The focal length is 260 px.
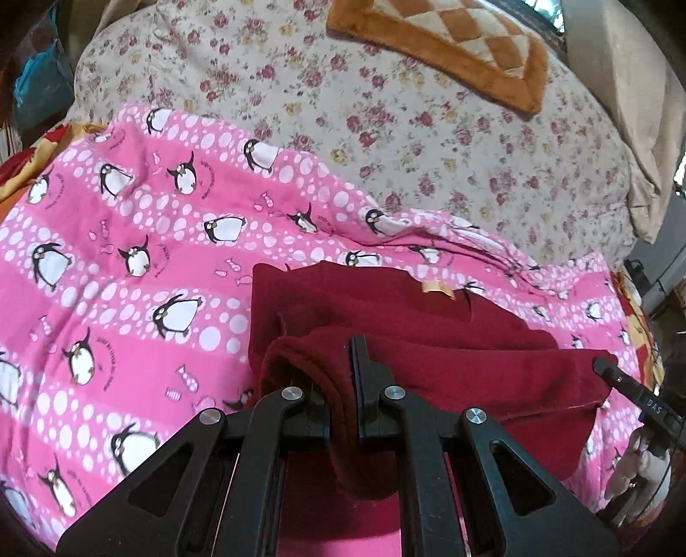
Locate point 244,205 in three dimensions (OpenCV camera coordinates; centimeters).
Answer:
(-13.3, -10.5, 34.0)

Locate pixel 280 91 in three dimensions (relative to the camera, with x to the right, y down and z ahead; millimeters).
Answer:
(-90, -287, 318)

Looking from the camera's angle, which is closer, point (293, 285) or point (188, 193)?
point (293, 285)

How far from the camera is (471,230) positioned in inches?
14.02

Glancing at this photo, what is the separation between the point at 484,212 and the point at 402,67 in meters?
0.28

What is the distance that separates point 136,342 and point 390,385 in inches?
9.02

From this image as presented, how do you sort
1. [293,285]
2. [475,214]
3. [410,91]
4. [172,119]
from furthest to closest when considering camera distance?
[475,214] > [410,91] > [172,119] > [293,285]

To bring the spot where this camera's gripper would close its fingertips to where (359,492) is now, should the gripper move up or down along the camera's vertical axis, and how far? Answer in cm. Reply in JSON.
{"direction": "down", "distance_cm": 4.2}

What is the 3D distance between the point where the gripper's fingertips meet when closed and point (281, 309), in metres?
0.11

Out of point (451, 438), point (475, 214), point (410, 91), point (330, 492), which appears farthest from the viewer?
point (475, 214)

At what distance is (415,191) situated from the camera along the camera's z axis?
1.227ft

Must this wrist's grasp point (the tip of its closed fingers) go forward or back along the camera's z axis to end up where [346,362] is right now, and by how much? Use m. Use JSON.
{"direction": "back", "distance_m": 0.030}

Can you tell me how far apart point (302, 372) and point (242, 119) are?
14.93 inches

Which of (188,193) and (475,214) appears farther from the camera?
(475,214)

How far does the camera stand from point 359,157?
1.149 ft

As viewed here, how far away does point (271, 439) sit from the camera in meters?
0.06

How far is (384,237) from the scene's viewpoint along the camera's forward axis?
35.3cm

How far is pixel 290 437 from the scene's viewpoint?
2.69 inches

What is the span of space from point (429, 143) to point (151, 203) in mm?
407

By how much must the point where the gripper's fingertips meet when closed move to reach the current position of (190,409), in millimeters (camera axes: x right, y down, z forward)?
(-117, 66, 34)

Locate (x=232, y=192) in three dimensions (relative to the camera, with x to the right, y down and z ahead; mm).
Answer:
(-148, -122, 329)

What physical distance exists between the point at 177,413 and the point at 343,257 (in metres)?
0.27

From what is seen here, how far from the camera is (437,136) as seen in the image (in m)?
0.35

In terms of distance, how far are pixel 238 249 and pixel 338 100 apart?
25.7cm

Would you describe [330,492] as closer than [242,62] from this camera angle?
Yes

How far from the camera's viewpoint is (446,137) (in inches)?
13.81

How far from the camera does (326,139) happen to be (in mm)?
342
